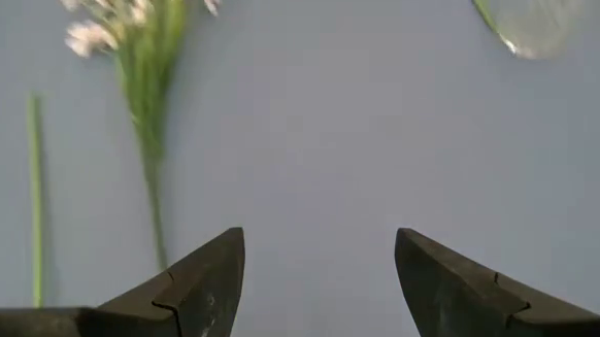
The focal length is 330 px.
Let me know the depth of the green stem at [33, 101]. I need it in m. 0.309
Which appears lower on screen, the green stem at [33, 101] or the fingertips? the fingertips
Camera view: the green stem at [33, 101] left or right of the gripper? left
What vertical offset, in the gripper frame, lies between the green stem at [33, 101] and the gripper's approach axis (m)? 0.022 up
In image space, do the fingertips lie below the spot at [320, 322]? no
